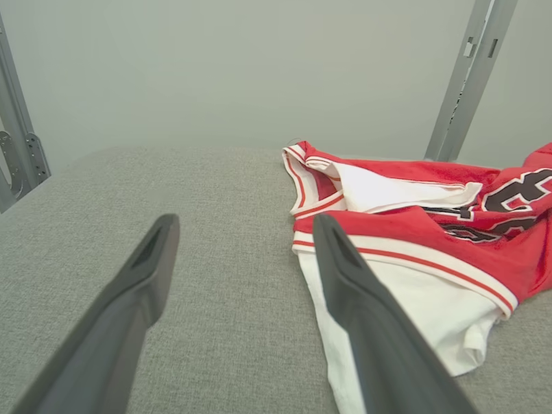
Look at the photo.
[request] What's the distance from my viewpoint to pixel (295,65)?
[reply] about 27.7 in
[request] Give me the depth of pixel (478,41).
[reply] about 27.0 in
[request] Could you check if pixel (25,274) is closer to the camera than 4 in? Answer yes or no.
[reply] no
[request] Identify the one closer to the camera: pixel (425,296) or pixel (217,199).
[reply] pixel (425,296)
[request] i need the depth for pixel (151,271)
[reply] about 3.0 in
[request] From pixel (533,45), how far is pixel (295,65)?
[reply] about 17.9 in
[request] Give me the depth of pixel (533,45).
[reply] about 27.1 in
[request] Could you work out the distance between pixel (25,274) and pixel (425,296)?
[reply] about 11.6 in
